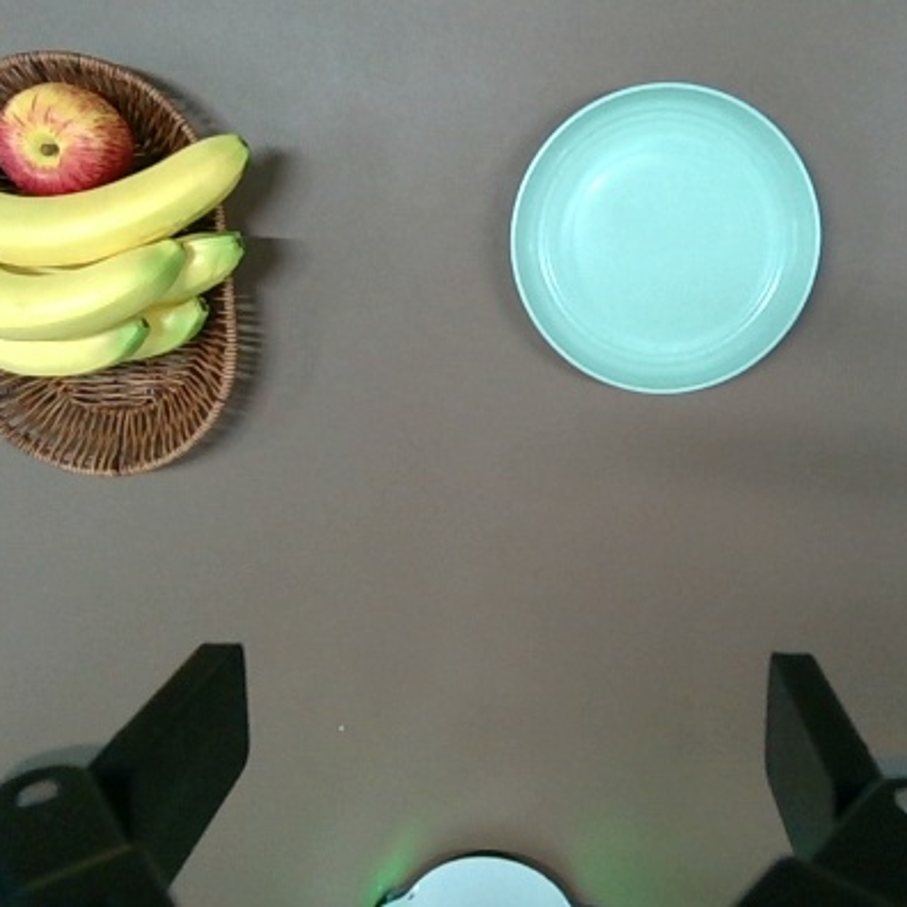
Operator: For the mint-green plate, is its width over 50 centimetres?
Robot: no
